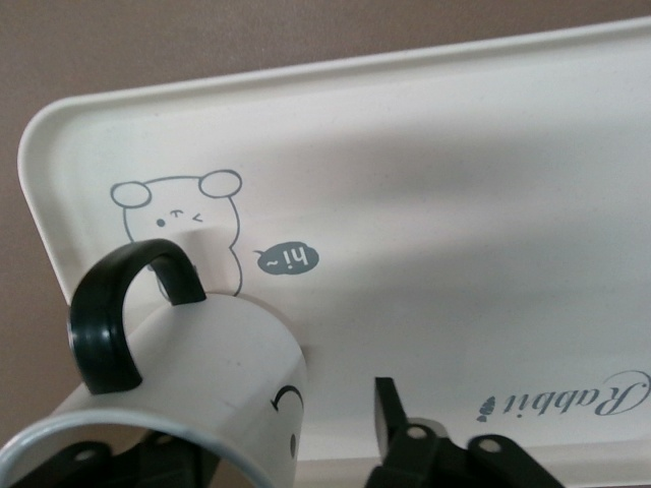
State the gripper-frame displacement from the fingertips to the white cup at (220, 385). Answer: Left: 24 mm / up: 22 mm / back: 39 mm.
